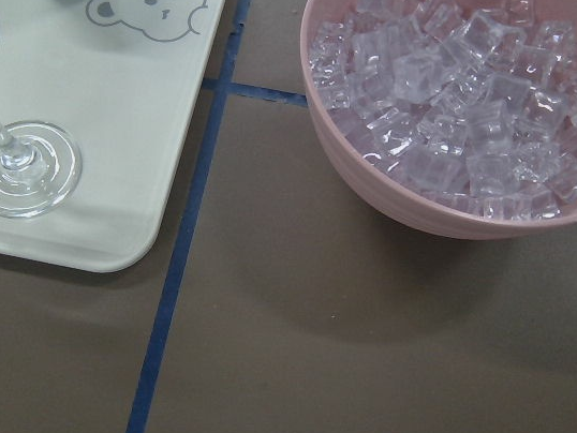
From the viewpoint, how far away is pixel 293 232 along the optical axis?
0.33 m

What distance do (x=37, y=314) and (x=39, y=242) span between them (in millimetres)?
45

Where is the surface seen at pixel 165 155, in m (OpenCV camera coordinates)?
(-0.083, -0.041, 0.337)

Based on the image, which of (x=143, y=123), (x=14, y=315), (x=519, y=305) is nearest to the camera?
(x=14, y=315)

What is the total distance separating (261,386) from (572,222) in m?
0.18

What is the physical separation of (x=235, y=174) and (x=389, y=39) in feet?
0.42

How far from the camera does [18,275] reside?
0.30 m

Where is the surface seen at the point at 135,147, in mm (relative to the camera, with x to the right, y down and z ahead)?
(-104, -47, 338)

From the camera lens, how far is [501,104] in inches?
11.86

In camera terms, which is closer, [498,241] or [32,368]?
[32,368]

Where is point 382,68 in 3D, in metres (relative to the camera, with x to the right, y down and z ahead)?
(0.056, -0.089, 0.303)

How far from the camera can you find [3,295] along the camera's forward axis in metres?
0.29

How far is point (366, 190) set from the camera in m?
0.27

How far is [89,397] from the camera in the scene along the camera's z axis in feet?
0.91

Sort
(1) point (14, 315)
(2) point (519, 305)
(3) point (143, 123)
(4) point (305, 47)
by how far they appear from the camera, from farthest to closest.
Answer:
1. (3) point (143, 123)
2. (2) point (519, 305)
3. (1) point (14, 315)
4. (4) point (305, 47)

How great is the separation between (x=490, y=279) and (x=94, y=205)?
259 millimetres

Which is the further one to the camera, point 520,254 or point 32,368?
point 520,254

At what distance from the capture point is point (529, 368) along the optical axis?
30.3 cm

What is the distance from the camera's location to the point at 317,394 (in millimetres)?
288

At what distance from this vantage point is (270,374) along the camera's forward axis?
29.0 cm

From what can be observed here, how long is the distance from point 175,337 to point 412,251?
6.26 inches

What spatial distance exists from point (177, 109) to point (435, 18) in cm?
18.2

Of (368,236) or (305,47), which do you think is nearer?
(305,47)
